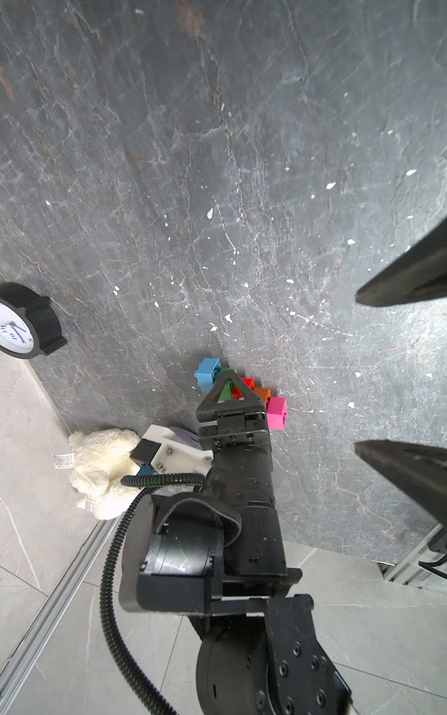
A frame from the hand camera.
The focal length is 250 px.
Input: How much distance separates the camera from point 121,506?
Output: 50.2 centimetres
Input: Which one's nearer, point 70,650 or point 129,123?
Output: Point 129,123
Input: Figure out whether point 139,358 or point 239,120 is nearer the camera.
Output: Point 239,120
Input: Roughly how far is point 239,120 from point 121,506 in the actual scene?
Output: 59.9 centimetres
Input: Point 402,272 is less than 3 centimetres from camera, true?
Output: No
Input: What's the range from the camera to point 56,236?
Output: 30.3 centimetres
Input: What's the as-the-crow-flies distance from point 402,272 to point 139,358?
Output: 36.0 centimetres
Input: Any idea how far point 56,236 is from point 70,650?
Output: 82.8 centimetres
